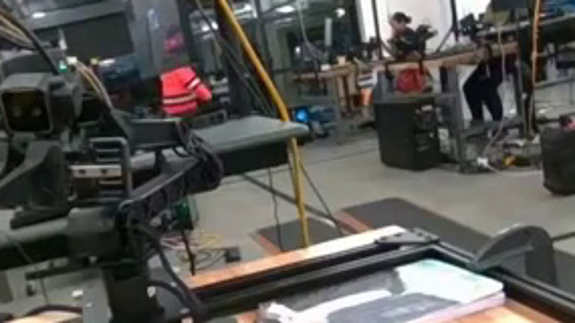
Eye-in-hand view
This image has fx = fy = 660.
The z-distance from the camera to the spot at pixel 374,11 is 550cm.
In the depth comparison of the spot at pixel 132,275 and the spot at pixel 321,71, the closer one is the spot at pixel 132,275.
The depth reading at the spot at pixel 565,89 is 486cm.
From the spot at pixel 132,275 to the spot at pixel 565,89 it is 469cm.
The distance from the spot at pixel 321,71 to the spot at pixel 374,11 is 69cm.
